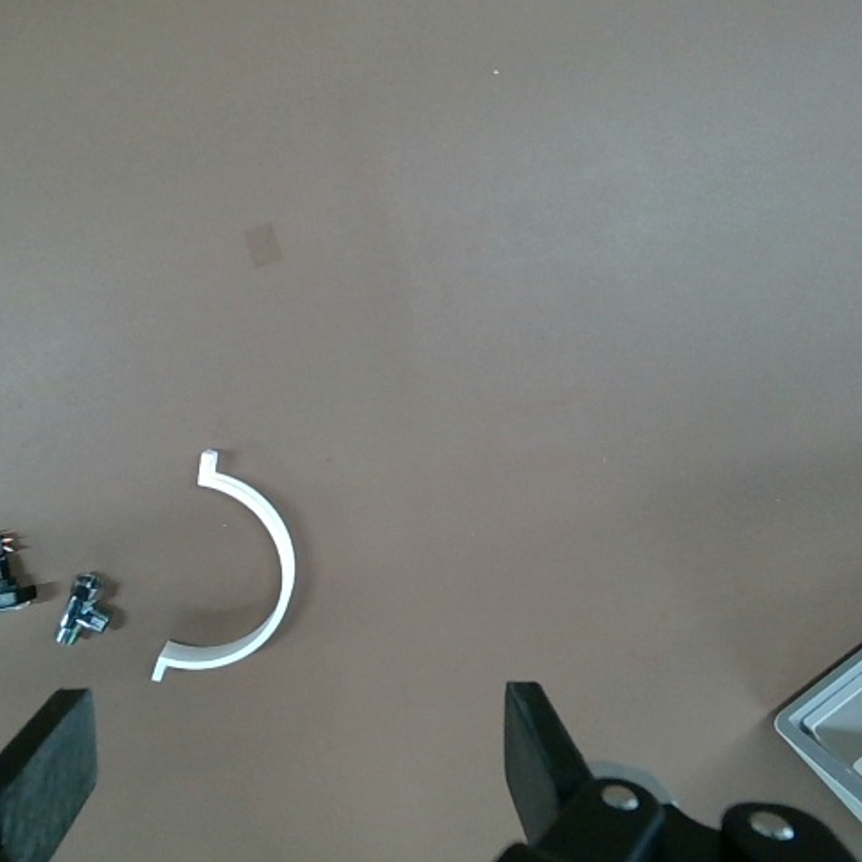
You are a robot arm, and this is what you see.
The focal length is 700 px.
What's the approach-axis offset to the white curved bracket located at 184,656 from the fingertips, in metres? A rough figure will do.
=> 0.39 metres along the approach axis.
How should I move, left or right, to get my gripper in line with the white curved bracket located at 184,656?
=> Left, that's it.
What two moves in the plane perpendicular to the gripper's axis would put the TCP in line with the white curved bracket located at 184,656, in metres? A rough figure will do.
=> The gripper should go 0.12 metres left and 0.15 metres down.
